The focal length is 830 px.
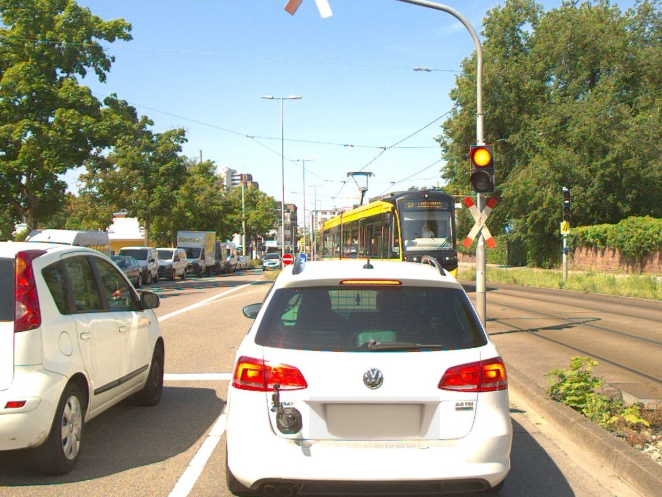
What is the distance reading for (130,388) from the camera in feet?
23.6

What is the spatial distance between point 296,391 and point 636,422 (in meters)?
3.86

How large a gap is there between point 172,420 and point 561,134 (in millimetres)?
49849

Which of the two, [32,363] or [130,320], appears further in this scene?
[130,320]

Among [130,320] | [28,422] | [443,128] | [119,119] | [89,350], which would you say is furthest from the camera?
[443,128]

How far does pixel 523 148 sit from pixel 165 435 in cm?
5084

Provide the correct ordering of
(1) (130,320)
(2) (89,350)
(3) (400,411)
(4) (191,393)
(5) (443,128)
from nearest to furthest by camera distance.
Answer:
(3) (400,411) → (2) (89,350) → (1) (130,320) → (4) (191,393) → (5) (443,128)

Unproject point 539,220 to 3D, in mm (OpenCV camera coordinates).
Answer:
(13630, -1752, 53675)

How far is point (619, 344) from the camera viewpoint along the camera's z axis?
12.0m

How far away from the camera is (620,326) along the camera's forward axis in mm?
14659

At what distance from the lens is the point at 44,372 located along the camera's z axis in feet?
17.8

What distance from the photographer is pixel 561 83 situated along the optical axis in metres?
53.9

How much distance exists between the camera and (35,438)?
5305mm

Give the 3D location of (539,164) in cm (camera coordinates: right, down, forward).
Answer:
(1361, -518, 5349)

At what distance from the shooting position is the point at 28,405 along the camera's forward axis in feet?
17.4

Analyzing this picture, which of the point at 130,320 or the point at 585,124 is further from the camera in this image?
the point at 585,124

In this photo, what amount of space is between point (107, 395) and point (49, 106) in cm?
2974

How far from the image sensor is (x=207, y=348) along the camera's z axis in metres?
13.3

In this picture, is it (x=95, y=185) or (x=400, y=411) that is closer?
(x=400, y=411)

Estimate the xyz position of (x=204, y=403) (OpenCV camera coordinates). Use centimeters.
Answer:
(-127, 149, 835)

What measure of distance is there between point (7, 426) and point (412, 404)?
8.49ft

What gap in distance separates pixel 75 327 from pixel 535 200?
160ft

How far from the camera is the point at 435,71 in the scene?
20.8m
